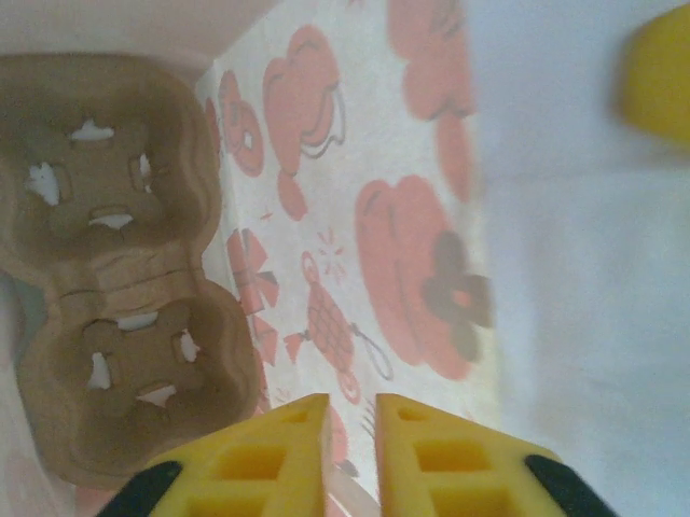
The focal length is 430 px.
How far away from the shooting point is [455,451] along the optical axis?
0.07 metres

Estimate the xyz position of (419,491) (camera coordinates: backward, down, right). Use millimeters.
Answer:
(-56, 31, 10)

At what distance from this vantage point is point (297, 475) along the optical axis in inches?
2.38

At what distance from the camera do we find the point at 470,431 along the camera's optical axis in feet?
0.24

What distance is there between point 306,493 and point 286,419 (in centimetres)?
2.2

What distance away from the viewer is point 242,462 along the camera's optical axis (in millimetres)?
72

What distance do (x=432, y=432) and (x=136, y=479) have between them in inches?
1.82

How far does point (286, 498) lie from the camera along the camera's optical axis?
55 millimetres

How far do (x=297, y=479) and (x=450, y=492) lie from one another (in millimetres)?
21

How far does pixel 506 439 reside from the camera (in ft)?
0.23

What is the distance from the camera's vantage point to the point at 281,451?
0.07 metres

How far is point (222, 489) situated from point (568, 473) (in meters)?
0.05

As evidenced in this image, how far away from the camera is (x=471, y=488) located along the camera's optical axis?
5.8 cm

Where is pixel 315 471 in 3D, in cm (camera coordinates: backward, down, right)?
(-6.3, 3.2, -0.5)

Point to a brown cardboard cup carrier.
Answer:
(120, 270)
